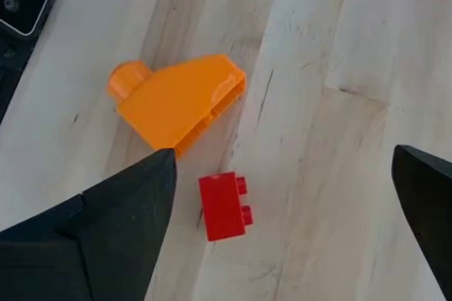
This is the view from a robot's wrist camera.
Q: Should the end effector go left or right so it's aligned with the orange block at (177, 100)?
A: The orange block at (177, 100)? left.
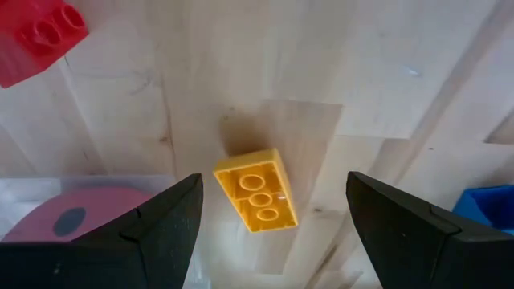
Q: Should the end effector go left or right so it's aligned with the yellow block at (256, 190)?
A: The yellow block at (256, 190)? left.
